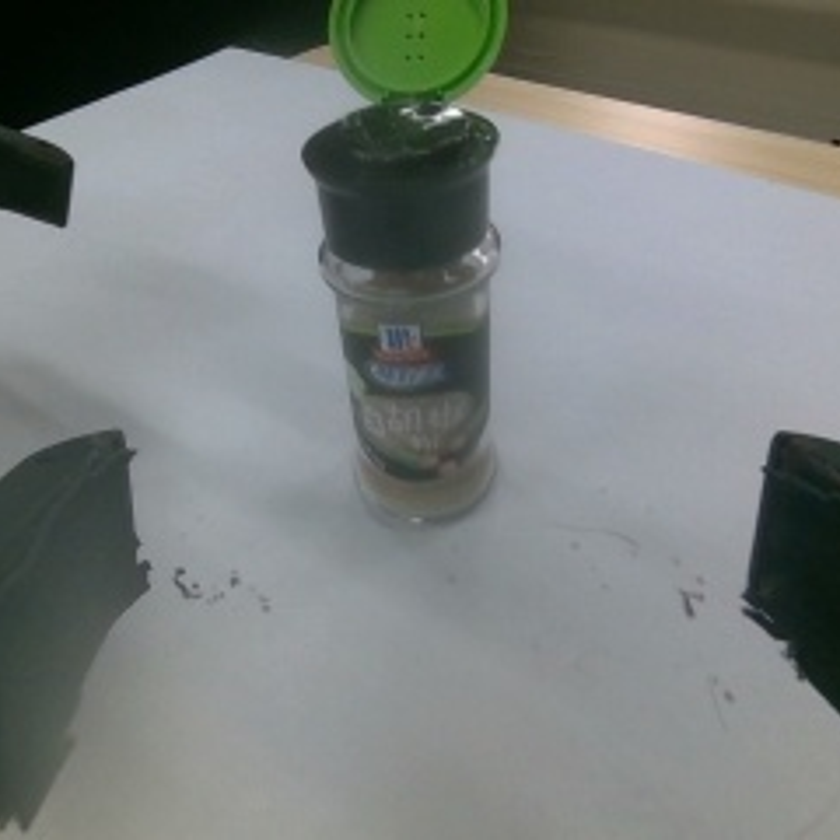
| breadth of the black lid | 3 centimetres |
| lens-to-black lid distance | 15 centimetres |
